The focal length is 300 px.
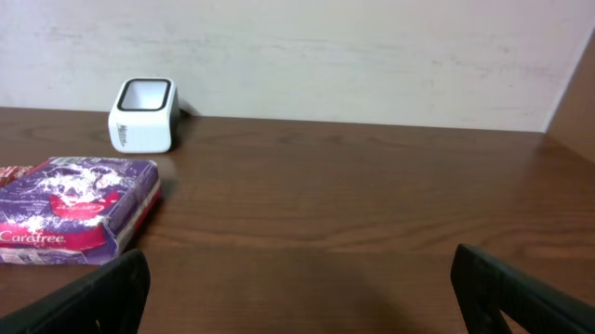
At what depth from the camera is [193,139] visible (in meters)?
0.526

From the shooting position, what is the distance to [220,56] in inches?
21.38

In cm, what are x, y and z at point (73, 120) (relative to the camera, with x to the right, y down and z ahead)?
(-41.8, -8.7, 56.5)

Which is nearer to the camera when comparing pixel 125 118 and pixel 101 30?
pixel 125 118

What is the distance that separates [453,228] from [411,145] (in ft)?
0.739

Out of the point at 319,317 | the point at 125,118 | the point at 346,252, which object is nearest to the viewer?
the point at 319,317

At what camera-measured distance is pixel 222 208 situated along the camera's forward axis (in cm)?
37.3

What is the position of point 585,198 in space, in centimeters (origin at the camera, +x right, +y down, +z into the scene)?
(42.6, 4.7, 43.8)

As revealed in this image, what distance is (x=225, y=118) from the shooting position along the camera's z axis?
2.013 ft

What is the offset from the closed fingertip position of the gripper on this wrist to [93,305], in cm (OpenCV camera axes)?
(-4.7, -0.2, -2.5)

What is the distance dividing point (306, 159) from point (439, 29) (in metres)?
0.334

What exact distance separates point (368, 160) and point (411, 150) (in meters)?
0.094

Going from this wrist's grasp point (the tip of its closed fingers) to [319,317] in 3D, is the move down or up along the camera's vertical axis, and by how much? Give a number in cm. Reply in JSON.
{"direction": "down", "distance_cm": 9.6}

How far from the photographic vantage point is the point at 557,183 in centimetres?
47.0

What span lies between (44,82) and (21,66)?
3.9cm

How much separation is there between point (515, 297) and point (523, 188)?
0.483 metres

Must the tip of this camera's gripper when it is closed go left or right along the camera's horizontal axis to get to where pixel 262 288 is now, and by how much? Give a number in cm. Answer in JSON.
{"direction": "left", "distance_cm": 3.0}

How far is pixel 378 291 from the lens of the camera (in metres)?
0.282

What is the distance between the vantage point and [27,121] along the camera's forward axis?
55.0 centimetres

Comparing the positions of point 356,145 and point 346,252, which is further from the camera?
point 356,145

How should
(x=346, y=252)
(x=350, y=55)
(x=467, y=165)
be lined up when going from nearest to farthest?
(x=346, y=252), (x=467, y=165), (x=350, y=55)

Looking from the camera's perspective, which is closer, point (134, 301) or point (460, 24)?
point (134, 301)

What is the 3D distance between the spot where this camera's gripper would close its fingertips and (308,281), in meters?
0.208

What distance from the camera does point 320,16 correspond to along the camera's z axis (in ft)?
1.681

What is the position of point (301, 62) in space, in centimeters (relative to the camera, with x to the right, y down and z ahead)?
(1.3, -19.0, 55.4)

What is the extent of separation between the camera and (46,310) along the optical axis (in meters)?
0.062

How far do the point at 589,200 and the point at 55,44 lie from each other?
35.27 inches
